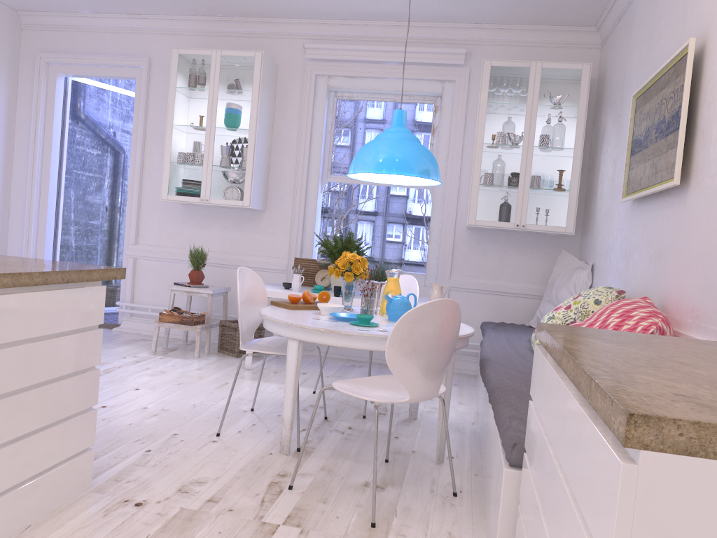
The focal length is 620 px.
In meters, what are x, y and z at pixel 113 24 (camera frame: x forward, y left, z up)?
(5.81, 2.30, 2.28)

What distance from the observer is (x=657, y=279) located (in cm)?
300

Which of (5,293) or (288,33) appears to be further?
(288,33)

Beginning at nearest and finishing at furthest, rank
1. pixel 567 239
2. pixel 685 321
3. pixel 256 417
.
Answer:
pixel 685 321
pixel 256 417
pixel 567 239

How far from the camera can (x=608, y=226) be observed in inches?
165

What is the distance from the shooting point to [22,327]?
1929mm

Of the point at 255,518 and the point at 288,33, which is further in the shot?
the point at 288,33

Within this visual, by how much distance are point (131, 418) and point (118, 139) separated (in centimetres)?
430

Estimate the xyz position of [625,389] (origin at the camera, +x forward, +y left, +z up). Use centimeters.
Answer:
(93, -40, -18)

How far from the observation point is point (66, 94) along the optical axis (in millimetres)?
6183

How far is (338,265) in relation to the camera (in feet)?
11.5

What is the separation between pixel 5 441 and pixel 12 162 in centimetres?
497

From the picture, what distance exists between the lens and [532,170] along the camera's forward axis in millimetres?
4816

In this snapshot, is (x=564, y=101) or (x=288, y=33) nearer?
(x=564, y=101)

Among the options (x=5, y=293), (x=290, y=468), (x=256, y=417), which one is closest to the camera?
(x=5, y=293)

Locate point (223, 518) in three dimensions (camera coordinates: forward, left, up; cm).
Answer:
(223, 48, -89)

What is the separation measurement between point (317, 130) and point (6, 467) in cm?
413

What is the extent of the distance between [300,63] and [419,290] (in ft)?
7.46

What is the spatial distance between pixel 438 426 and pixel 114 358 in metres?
2.79

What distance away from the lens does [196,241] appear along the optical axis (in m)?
5.73

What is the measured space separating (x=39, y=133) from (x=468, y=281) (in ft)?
14.1

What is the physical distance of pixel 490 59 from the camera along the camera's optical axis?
4859 mm

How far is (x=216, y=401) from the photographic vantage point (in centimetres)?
373
